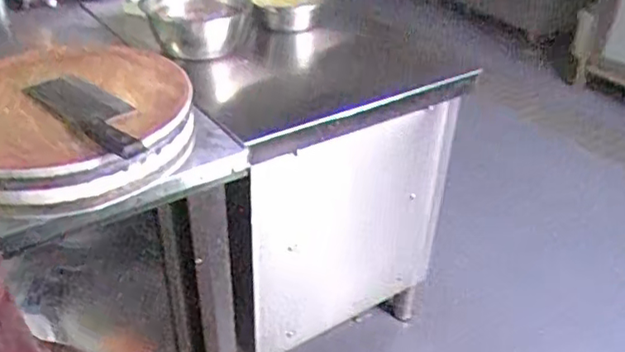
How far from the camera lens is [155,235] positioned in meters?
1.071

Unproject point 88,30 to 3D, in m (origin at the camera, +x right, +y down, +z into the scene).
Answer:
(-0.490, -0.317, 1.341)

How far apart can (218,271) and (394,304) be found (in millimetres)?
820

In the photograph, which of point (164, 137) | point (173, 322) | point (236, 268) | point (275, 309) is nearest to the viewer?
point (164, 137)

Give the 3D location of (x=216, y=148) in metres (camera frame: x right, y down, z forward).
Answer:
(-0.174, -0.050, 1.109)

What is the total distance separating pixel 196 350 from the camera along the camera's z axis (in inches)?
48.87

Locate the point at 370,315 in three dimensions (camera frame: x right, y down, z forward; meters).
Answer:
(0.167, 0.399, 1.760)

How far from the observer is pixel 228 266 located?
42.37 inches

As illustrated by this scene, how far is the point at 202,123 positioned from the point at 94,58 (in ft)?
1.008

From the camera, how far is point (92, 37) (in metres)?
1.339

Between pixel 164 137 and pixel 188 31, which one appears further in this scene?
pixel 188 31

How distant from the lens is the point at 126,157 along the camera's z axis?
0.846 meters

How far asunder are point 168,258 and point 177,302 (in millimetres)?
108

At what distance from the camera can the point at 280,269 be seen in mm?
1293

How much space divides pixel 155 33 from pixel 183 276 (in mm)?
519

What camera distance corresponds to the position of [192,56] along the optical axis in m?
1.230

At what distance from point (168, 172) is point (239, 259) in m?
0.198

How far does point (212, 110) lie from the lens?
3.719 feet

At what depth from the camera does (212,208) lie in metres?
1.002

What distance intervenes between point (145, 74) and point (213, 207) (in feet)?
0.970

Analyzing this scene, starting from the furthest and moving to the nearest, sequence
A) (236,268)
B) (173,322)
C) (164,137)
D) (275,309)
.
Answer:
1. (275,309)
2. (173,322)
3. (236,268)
4. (164,137)

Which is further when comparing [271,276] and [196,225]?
[271,276]
